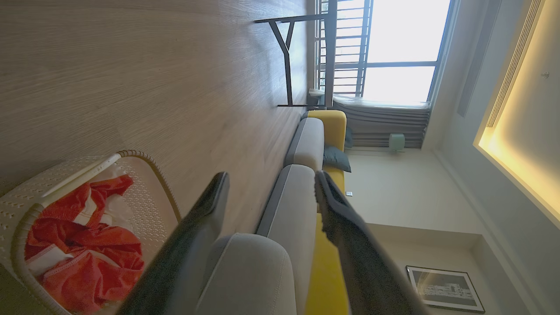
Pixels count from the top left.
[INFO] camera range to the point at x=264, y=183: 1.570 m
[INFO] camera range to the point at x=432, y=45: 2.974 m
[INFO] camera range to the point at x=239, y=43: 1.068 m
[INFO] camera range to the point at x=421, y=281: 2.021 m
